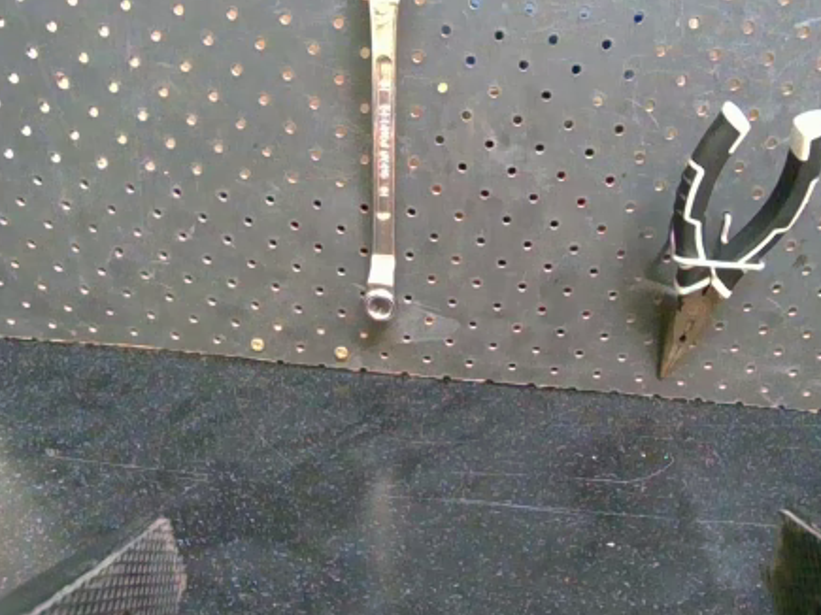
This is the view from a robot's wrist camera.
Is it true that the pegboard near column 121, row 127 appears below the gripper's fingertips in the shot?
No

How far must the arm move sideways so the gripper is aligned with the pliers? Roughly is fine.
Right 11 cm

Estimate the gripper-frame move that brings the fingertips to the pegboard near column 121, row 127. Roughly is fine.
Left 20 cm, up 2 cm, forward 25 cm

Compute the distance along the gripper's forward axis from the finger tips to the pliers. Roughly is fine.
22 cm

